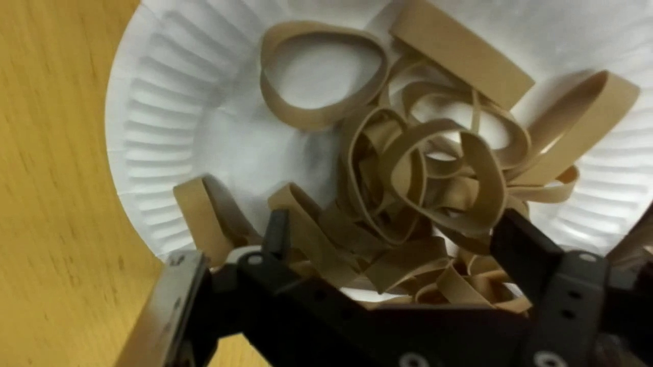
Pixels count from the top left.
How much distance separates the camera from the white paper plate @ (153, 158) in cm? Format: JSON
=> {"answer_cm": 15.6}
distance from camera to point (272, 238) in cm? Format: JSON
=> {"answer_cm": 13.0}
Depth-wise, which is further back, point (121, 210) or point (543, 54)? Format: JSON
=> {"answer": "point (121, 210)"}
Hey, which is nearer the camera, point (181, 316) or point (405, 37)? Format: JSON
=> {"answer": "point (181, 316)"}
